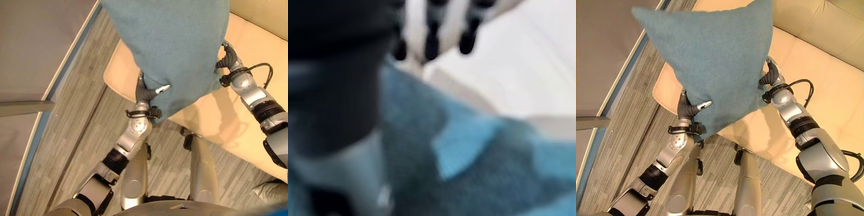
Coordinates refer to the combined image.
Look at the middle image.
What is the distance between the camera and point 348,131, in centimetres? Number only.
6.3
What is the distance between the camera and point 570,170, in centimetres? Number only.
11.4
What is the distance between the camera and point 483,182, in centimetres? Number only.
10.4
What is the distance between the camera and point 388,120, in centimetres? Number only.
10.6
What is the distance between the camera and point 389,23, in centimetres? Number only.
5.8
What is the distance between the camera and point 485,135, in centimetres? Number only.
11.4
